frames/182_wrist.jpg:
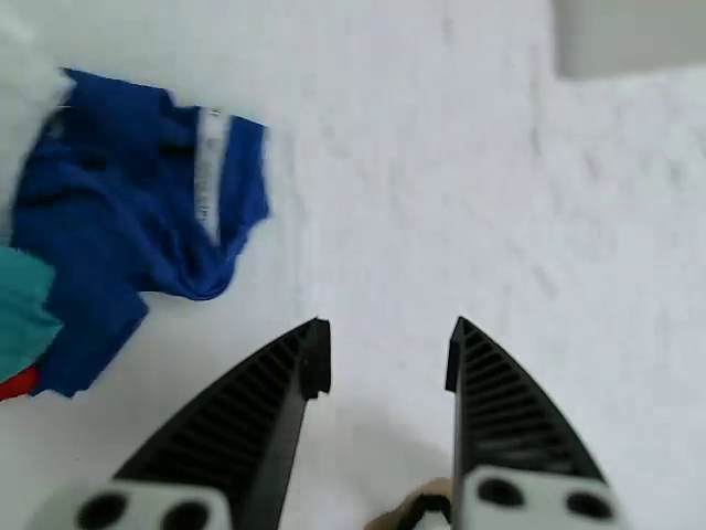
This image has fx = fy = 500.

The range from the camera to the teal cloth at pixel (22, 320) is 22.1 centimeters.
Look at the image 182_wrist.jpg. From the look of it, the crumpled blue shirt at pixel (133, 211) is 21.2 centimeters from the camera.
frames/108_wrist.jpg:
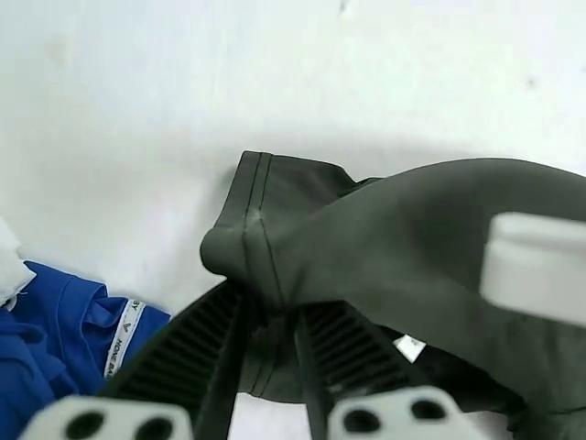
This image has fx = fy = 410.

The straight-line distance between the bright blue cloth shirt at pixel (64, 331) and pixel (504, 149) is 29.8 centimeters.
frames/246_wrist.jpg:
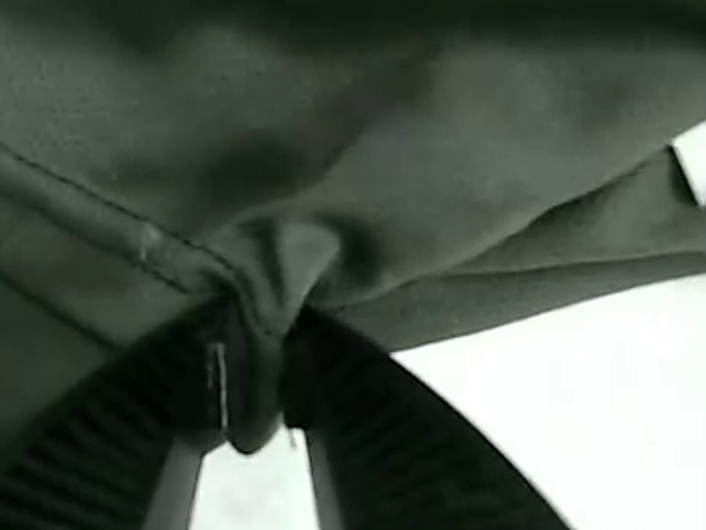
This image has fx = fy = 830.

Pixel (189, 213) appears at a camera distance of 13.1 centimeters.
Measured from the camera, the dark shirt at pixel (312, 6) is 12.1 centimeters away.
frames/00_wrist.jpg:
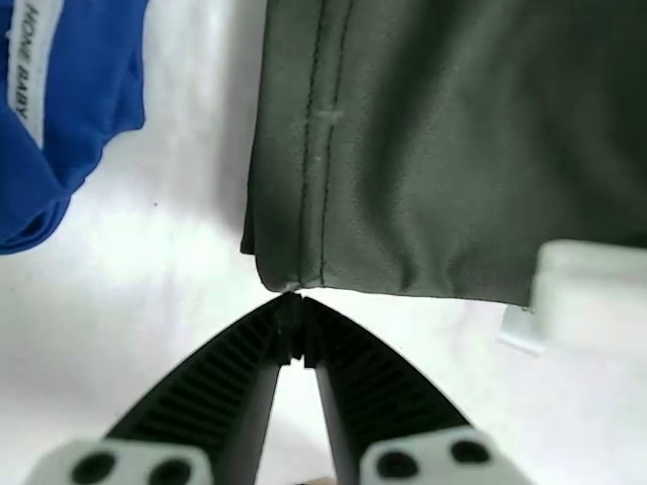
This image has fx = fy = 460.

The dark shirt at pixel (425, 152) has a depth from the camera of 12.2 centimeters.
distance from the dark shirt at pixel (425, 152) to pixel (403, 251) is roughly 2.9 centimeters
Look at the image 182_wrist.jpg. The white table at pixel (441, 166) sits 23.1 centimeters from the camera.
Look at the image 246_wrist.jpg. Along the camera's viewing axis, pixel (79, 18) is 12.2 centimeters out.
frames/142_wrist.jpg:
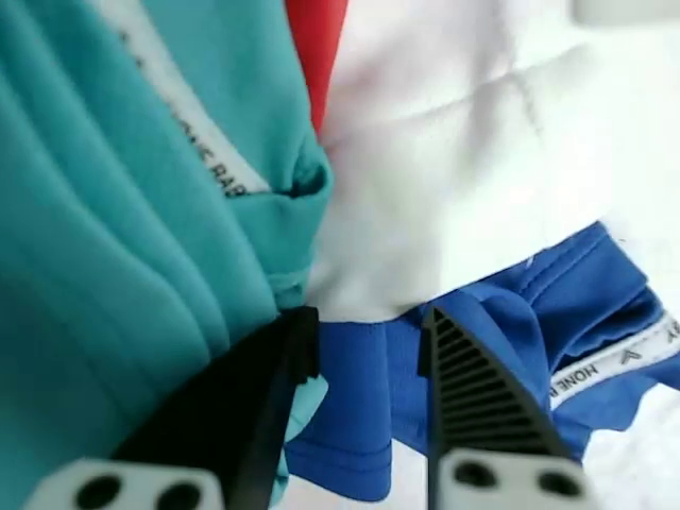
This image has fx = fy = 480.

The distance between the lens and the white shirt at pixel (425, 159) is 11.2 centimeters.
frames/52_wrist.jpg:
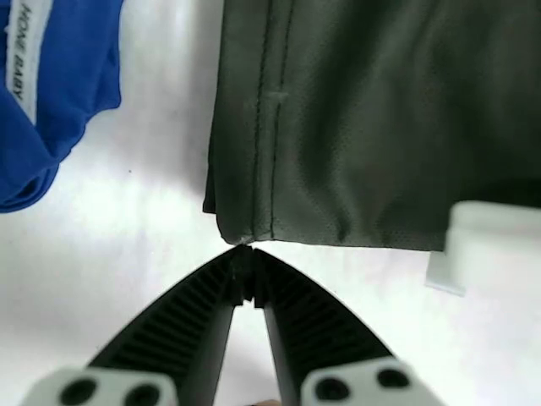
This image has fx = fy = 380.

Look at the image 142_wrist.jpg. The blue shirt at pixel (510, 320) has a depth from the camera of 13.4 centimeters.
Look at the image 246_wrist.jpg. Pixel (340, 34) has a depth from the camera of 12.4 centimeters.
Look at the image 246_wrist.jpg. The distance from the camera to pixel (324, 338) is 12.4 centimeters.
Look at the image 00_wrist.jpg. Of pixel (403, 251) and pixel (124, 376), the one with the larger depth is pixel (124, 376).
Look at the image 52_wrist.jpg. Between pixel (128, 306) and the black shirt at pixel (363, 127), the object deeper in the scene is pixel (128, 306).
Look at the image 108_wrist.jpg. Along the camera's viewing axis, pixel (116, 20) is 29.0 centimeters out.
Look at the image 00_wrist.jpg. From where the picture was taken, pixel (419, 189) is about 12.6 centimeters away.
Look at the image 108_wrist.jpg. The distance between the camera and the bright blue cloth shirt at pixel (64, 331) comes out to 24.6 centimeters.
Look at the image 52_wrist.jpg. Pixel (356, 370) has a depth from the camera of 7.7 centimeters.
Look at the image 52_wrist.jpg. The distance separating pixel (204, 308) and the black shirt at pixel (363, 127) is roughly 7.3 centimeters.
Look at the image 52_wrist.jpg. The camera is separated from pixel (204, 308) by 10.2 centimeters.
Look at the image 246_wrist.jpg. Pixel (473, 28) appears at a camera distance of 12.4 centimeters.
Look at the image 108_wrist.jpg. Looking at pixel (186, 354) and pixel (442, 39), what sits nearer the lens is pixel (186, 354).
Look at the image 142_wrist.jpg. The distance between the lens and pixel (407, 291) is 11.9 centimeters.
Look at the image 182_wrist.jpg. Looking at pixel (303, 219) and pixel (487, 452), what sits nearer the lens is pixel (487, 452).
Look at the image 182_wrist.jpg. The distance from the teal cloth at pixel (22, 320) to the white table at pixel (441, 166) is 20.1 centimeters.
